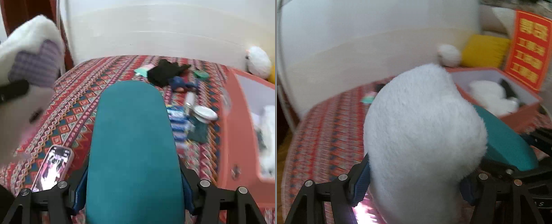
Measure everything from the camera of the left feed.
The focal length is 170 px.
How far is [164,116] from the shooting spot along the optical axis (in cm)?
9.4

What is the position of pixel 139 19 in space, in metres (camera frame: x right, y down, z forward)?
(0.018, -0.531, 0.678)

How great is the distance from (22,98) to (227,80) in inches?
17.26

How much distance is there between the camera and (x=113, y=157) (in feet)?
0.24

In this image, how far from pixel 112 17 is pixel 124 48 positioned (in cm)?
22.7

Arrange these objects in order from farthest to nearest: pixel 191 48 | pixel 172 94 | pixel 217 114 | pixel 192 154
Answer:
pixel 191 48
pixel 172 94
pixel 217 114
pixel 192 154

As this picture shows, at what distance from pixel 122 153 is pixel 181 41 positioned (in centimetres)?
78.6

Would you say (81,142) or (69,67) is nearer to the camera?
(81,142)

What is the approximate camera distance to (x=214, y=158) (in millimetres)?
261

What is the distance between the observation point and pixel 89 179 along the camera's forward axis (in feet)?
0.21

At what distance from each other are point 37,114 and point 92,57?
0.90 metres

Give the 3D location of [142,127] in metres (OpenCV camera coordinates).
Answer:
(0.003, 0.009, 0.087)

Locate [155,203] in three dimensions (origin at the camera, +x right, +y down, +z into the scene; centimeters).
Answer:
(0.9, 4.5, 5.8)

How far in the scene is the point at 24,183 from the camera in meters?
0.23

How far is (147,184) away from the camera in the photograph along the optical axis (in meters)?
0.07

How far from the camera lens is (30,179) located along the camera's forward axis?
241 mm

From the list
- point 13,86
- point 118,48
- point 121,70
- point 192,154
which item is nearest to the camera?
point 13,86

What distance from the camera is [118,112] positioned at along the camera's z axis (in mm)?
94

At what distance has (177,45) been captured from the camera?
0.71 metres

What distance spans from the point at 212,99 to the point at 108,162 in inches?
16.99

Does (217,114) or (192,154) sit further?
(217,114)

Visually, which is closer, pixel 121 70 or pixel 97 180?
pixel 97 180

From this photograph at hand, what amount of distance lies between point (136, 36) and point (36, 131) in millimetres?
704
